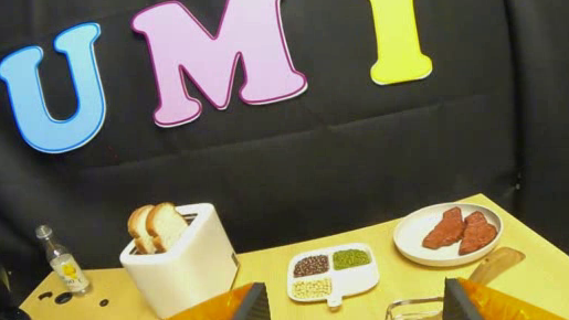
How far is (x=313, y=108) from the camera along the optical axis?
800 mm

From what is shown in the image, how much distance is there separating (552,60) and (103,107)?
44.91 inches

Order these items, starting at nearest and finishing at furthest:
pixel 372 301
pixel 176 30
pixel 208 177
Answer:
pixel 372 301
pixel 176 30
pixel 208 177

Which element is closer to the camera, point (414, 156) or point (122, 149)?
point (122, 149)

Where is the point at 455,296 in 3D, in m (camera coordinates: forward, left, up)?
(0.115, -0.062, -0.061)

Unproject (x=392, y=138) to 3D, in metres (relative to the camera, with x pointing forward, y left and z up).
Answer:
(0.853, -0.269, 0.059)

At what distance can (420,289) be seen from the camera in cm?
48.7

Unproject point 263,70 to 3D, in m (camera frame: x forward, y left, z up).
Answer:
(0.757, 0.050, 0.221)

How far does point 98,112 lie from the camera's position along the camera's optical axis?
72.9cm

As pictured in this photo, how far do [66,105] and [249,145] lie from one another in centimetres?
45.7

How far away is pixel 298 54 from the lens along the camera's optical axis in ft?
2.501

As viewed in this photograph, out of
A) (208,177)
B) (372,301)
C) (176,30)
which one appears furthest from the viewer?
(208,177)

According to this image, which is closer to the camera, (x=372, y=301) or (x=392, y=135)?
(x=372, y=301)

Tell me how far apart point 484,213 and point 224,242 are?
0.510m

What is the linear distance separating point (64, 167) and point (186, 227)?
0.413 meters

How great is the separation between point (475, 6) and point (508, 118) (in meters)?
0.400

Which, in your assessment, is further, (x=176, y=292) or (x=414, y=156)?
(x=414, y=156)

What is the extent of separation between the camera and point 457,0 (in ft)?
2.639

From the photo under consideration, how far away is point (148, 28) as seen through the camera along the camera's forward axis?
2.262 ft

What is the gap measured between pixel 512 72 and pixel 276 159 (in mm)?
754

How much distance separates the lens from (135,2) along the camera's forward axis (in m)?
0.676

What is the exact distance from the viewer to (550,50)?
712 millimetres

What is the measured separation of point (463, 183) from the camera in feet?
3.035
